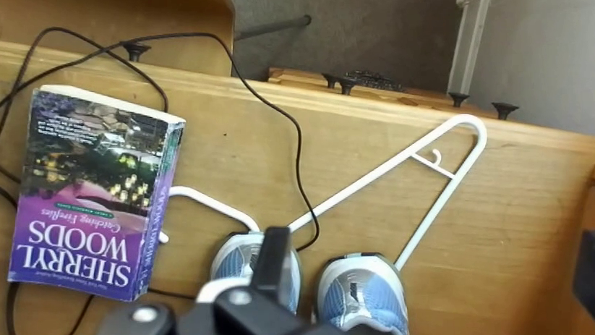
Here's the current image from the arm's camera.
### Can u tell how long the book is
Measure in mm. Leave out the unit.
173

